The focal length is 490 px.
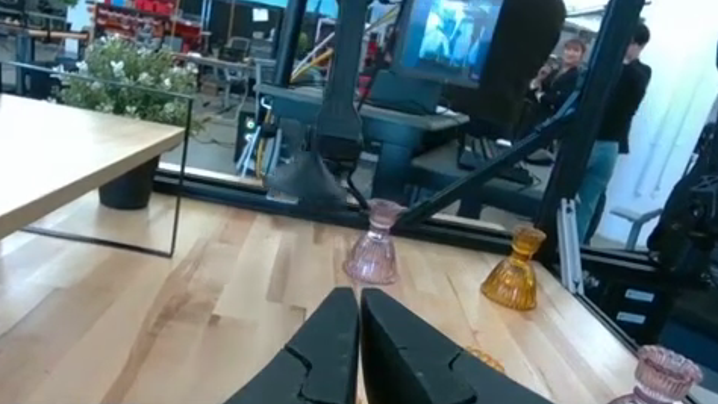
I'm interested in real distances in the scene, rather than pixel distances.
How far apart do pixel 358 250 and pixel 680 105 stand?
3.575 metres

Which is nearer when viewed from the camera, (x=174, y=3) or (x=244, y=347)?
(x=244, y=347)

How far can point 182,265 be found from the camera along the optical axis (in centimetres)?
50.1

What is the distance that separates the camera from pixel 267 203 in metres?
0.686

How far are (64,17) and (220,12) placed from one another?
1.158 m

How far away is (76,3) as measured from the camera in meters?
3.447

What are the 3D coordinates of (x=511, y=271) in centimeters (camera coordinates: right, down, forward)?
(18.1, 8.5, 60.6)

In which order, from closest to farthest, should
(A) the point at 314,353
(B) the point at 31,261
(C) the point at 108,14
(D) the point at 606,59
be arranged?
1. (A) the point at 314,353
2. (B) the point at 31,261
3. (D) the point at 606,59
4. (C) the point at 108,14

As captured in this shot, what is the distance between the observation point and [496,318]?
0.558 metres

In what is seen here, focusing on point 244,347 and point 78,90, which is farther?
point 78,90

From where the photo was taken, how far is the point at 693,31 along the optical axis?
10.843ft

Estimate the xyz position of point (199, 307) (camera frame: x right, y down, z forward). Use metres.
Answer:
(-0.148, 0.098, 0.439)

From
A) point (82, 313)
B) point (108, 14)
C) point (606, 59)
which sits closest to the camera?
point (82, 313)

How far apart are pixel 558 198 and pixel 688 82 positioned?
10.637 feet

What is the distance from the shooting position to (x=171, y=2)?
3.497m

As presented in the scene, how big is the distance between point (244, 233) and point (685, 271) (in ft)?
2.385

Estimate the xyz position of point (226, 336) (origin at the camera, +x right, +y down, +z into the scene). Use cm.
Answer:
(-11.5, 11.6, 41.0)

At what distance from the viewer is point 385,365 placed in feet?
0.271

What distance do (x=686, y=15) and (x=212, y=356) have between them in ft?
12.689

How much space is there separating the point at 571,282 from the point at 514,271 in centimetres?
16.6

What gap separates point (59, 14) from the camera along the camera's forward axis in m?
3.449

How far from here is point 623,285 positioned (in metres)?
0.858
